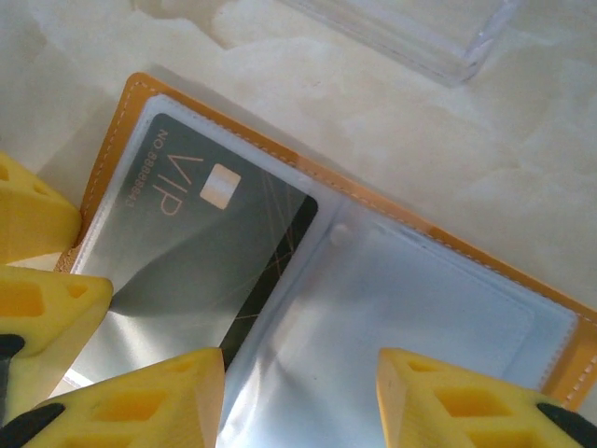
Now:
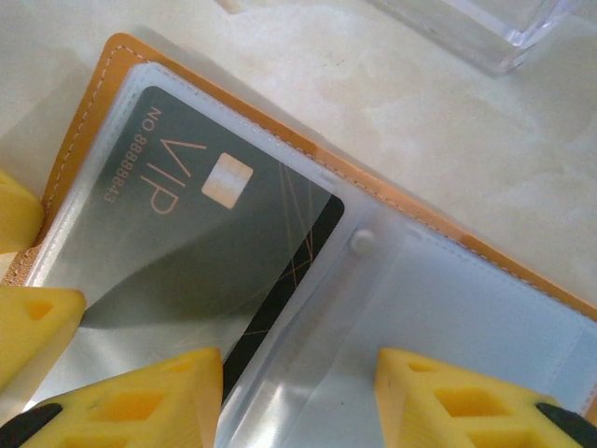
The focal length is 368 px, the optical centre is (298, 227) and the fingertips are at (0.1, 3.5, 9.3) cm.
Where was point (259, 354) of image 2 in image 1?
[251, 337]
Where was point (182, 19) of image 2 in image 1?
[186, 56]
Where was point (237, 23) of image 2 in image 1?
[231, 57]
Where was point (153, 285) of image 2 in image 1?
[163, 274]
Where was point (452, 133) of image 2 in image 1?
[417, 138]
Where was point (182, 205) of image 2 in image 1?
[185, 208]
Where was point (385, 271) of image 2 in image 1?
[359, 259]
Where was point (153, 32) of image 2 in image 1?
[164, 69]
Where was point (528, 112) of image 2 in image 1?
[483, 116]
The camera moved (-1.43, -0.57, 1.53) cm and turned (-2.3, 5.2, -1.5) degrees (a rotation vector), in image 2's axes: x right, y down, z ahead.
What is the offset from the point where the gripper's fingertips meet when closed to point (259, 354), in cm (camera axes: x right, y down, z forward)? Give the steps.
In image 1: (251, 337)
Lens distortion: small
Corrected for the turn = (251, 337) rotated by (2.3, -5.2, 1.5) degrees = (215, 321)
Parallax in x = 215 - 259 = -44 px
Pixels from centre = 215 - 298 = -83 px
Depth = (focal length * move right - pixels from centre * move ahead) / parallax = (368 * (-1.43) - (-83) * 1.53) / (-44) = (-526.24 - (-126.99)) / (-44) = -399.25 / (-44) = 9.1 cm
Right of the camera = (x - centre x) * depth / focal length = (259 - 298) * 9.1 / 368 = -1.0 cm
Down from the camera = (y - centre y) * depth / focal length = (354 - 227) * 9.1 / 368 = 3.1 cm
Offset = (right, down, depth) - fingertips = (-1.0, 3.1, 9.1) - (0.1, 3.5, 9.3) = (-1.1, -0.4, -0.2) cm
Would closing now pinch that exact spot? yes
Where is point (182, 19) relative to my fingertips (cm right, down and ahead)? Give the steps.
In image 1: (186, 56)
Lens distortion: small
Corrected for the turn = (186, 56) rotated by (2.3, -5.2, 1.5) degrees = (151, 28)
Parallax in x = 151 - 182 = -31 px
Pixels from centre = 151 - 298 = -147 px
Depth = (focal length * move right - pixels from centre * move ahead) / parallax = (368 * (-1.43) - (-147) * 1.53) / (-31) = (-526.24 - (-224.91)) / (-31) = -301.33 / (-31) = 9.7 cm
Right of the camera = (x - centre x) * depth / focal length = (182 - 298) * 9.7 / 368 = -3.1 cm
Down from the camera = (y - centre y) * depth / focal length = (19 - 227) * 9.7 / 368 = -5.5 cm
Offset = (right, down, depth) - fingertips = (-3.1, -5.5, 9.7) - (0.1, 3.5, 9.3) = (-3.2, -9.0, 0.4) cm
Would closing now pinch that exact spot? no
